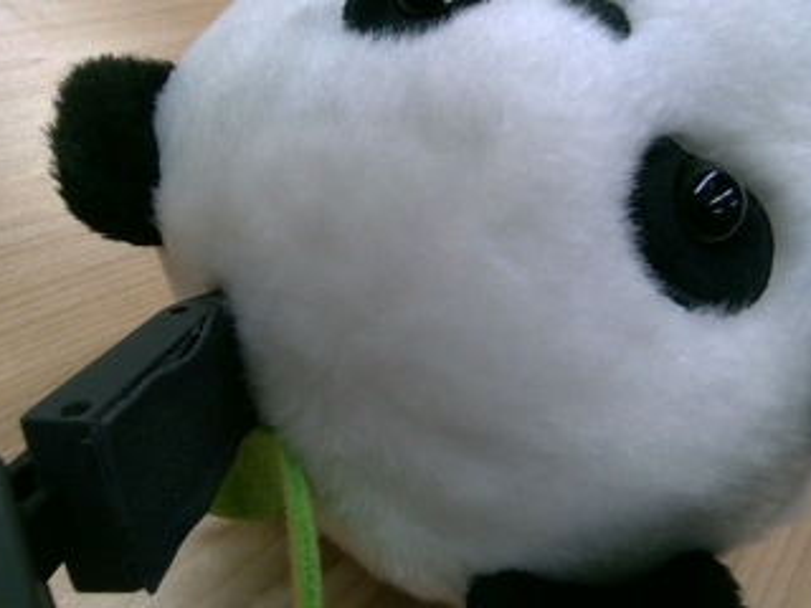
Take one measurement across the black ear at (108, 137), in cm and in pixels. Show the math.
Physical size ≈ 2.9 cm
Opposite edges: (101, 234), (114, 60)
Apparent size = sqrt((114 - 101)^2 + (234 - 60)^2) = 174 px
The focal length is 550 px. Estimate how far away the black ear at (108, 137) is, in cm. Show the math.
Depth = focal length * physical size / apparent size = 550 * 2.9 / 174 = 9.2 cm
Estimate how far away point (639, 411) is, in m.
0.074
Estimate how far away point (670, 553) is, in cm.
7.9
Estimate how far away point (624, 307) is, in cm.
7.4
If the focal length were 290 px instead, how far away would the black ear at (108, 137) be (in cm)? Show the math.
Depth = focal length * physical size / apparent size = 290 * 2.9 / 174 = 4.8 cm
